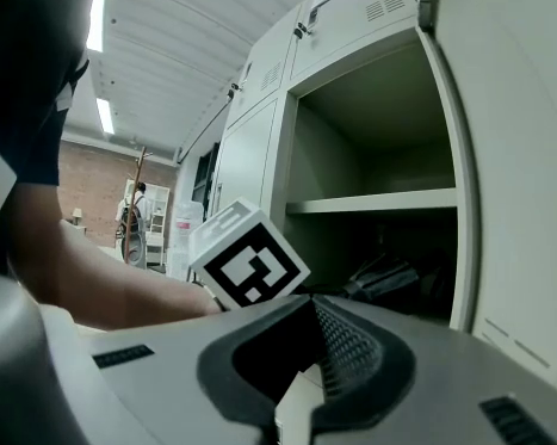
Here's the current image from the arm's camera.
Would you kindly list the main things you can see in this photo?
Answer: I can see a cube with a black and white marker, a person's arm, pale lockers with an open shelf, a dark gripper and a brick wall.
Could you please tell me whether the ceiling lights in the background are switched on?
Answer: Yes, they are on.
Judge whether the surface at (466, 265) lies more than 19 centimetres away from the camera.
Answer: no
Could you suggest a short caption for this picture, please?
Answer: Gripper's view beside an open locker
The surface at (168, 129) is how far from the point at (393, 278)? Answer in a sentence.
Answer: The straight-line distance between the point at (393, 278) and the surface at (168, 129) is 434.1 centimetres.
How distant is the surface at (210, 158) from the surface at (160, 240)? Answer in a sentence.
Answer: A straight line from the surface at (160, 240) to the surface at (210, 158) would be 219.7 centimetres long.
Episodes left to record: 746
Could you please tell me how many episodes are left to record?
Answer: 746 episodes
